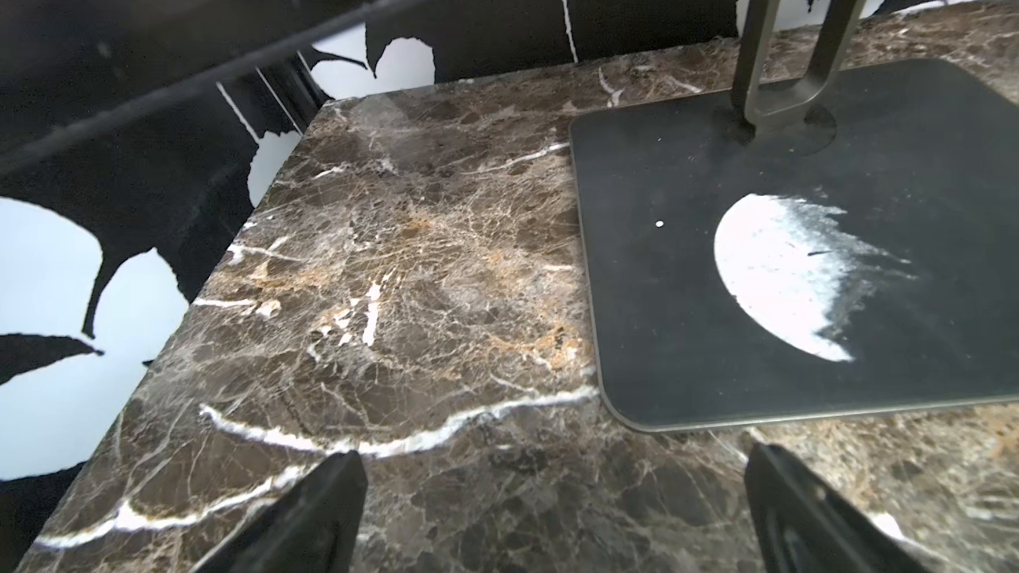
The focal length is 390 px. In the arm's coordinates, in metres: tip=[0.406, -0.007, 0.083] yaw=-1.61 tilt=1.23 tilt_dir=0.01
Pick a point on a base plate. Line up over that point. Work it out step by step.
Base plate: at (901, 277)
Going straight down, the gripper lands at: (575, 524)
Gap right in the picture ≈ 0.150 m
Gap up in the picture ≈ 0.079 m
Picture right, in the arm's axes = (cos(yaw), sin(yaw)) = (cos(-1.61), sin(-1.61)) = (-0.039, -0.999)
Picture up, in the arm's axes = (-sin(yaw), cos(yaw)) = (0.999, -0.039)
Move = gap right · picture right + gap up · picture up = 0.150 · (-0.039, -0.999) + 0.079 · (0.999, -0.039) = (0.073, -0.153) m
New position = tip + move = (0.406, -0.007) + (0.073, -0.153) = (0.479, -0.160) m
Distance to move = √(0.073² + (-0.153)²) = 0.170 m
Lined up to begin with (within 0.02 m)? 0.170 ≥ 0.02, so no
